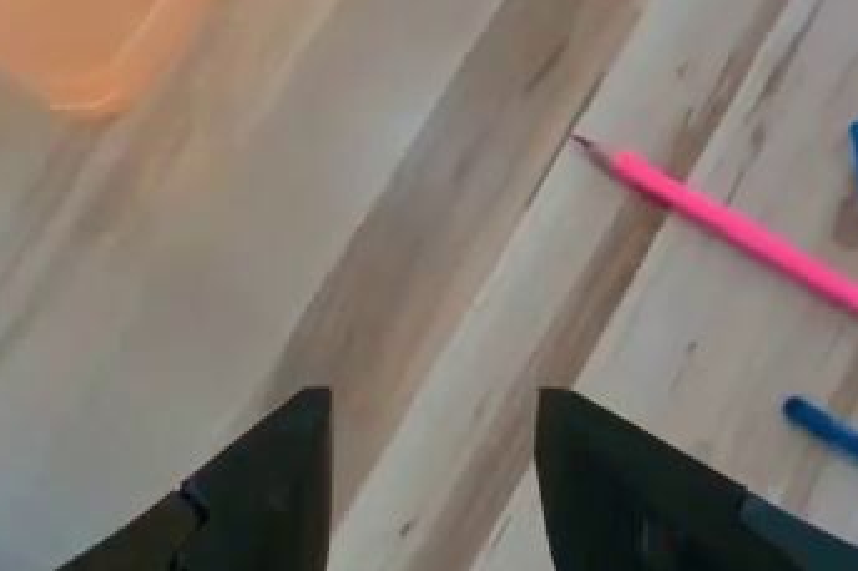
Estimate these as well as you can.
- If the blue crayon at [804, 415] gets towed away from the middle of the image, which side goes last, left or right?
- Left.
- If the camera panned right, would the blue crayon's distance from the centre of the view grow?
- No.
